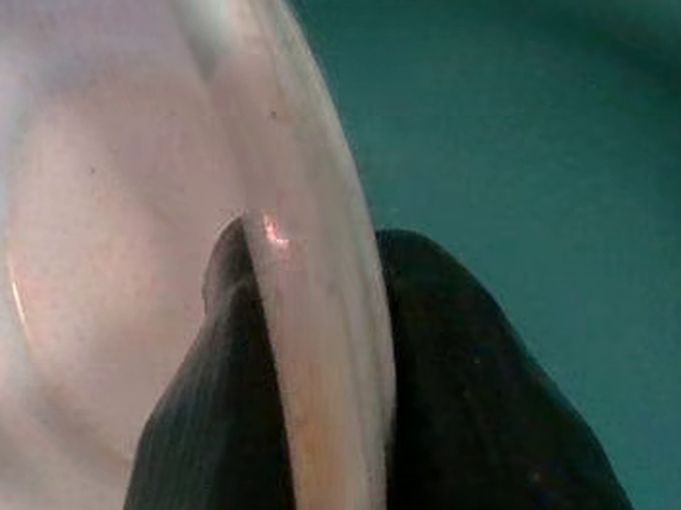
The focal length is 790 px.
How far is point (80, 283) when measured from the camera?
0.133 m

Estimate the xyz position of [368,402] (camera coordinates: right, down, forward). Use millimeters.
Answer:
(2, 12, 64)

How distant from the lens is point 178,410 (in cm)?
6.5

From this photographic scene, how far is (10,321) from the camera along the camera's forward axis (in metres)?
0.140

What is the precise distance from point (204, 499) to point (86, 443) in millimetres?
92

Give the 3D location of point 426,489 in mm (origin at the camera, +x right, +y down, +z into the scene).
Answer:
(6, 18, 62)

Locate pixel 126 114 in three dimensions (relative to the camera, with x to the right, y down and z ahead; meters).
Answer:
(-0.033, -0.022, 0.119)

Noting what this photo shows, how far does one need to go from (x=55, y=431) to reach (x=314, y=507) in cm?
9.6

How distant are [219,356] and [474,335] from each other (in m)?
0.022

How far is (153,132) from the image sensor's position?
0.117 meters

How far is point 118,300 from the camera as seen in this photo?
131mm

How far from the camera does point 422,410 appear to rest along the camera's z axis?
6.5 cm

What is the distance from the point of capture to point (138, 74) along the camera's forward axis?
115 mm

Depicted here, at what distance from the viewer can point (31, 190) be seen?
0.431 ft

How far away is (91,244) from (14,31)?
1.43 inches

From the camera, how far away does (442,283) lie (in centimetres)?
7.5
